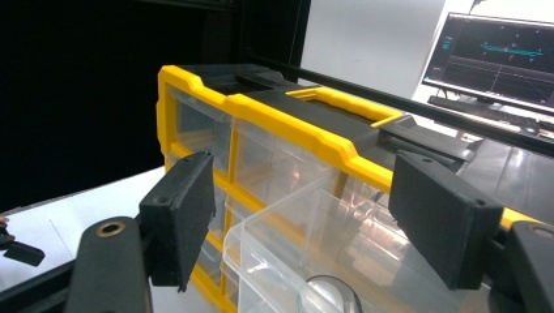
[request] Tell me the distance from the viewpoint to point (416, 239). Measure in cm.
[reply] approximately 8.8 cm
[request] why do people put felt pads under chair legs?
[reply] They keep the chair legs from scratching the floor and make them quieter to slide.
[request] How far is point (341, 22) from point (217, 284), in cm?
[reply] approximately 157.5 cm
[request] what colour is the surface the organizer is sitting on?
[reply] White
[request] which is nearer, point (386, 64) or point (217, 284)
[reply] point (217, 284)
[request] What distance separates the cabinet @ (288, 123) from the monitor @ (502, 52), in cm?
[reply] approximately 152.3 cm
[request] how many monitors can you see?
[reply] Just one
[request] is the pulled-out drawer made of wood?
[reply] No, it's clear plastic
